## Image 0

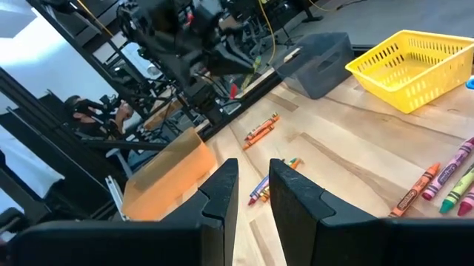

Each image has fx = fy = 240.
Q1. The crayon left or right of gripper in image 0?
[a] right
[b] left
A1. a

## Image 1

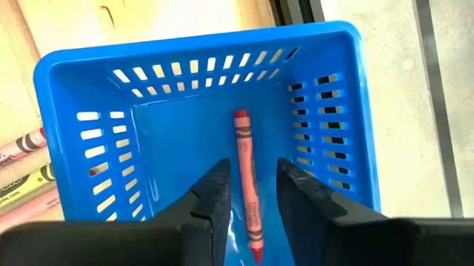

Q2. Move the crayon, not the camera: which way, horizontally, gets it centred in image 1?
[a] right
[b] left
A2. a

